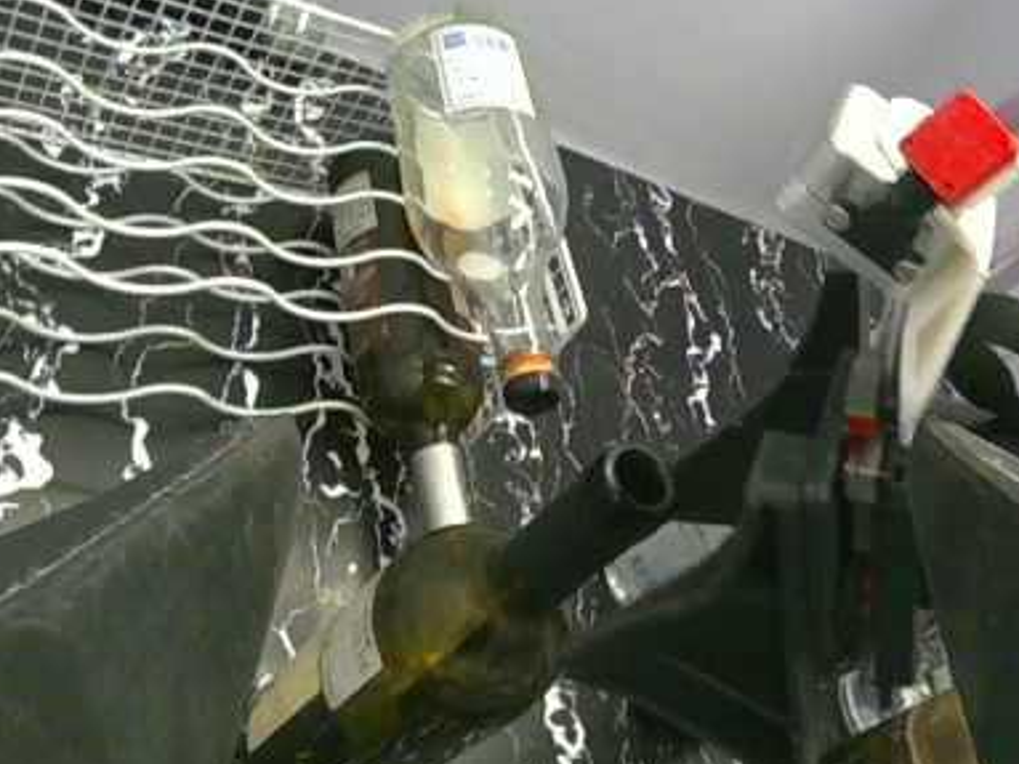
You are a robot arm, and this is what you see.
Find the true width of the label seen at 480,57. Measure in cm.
The true width of the label seen at 480,57 is 4.5 cm.

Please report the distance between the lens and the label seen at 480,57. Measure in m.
The label seen at 480,57 is at a depth of 0.588 m.

